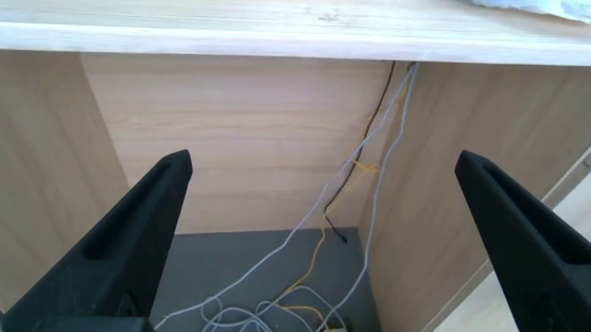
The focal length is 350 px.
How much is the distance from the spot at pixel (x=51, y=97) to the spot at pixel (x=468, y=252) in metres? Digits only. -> 0.810
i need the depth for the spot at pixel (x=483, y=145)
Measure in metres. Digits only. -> 0.571
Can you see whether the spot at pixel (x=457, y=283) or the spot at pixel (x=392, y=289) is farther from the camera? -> spot at pixel (x=392, y=289)
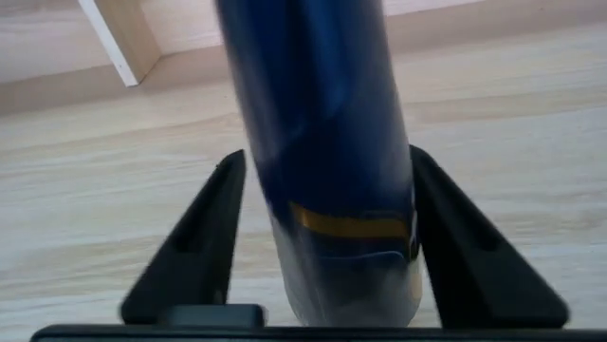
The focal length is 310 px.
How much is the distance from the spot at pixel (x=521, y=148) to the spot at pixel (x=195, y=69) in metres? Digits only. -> 0.365
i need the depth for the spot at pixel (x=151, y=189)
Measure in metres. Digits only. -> 0.246
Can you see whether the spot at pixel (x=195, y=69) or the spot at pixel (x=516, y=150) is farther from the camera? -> spot at pixel (x=195, y=69)
